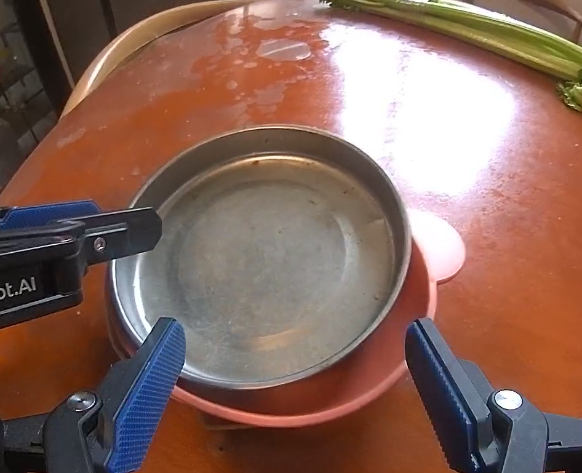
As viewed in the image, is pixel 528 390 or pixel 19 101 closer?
pixel 528 390

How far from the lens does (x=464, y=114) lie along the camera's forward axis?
306mm

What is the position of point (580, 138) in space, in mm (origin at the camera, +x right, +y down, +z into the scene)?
(289, -95, 289)

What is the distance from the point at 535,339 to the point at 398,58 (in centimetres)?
31.7

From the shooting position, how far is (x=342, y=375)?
0.134 m

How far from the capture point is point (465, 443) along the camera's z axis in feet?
0.220

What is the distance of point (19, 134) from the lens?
1317 mm

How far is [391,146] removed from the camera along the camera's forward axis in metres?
0.277

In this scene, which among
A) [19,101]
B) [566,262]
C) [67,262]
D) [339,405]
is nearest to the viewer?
[67,262]

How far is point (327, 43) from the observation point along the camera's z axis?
1.285ft

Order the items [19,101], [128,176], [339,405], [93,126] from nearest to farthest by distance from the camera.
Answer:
[339,405]
[128,176]
[93,126]
[19,101]

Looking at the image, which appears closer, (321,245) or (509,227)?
(321,245)

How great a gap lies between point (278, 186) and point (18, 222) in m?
0.130

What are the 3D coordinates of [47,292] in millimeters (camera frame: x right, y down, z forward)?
(-64, 15, 85)

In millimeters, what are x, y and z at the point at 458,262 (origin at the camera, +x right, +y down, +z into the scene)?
(99, 16, 210)

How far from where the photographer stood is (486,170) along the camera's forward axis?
26.1 centimetres

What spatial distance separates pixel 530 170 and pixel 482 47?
23.3cm

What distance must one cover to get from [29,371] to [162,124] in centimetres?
22.2

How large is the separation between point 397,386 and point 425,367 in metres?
0.084

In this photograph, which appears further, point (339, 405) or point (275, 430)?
point (275, 430)

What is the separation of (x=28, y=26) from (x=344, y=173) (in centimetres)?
171.8

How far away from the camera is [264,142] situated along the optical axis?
0.194 meters

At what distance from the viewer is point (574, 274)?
0.660ft
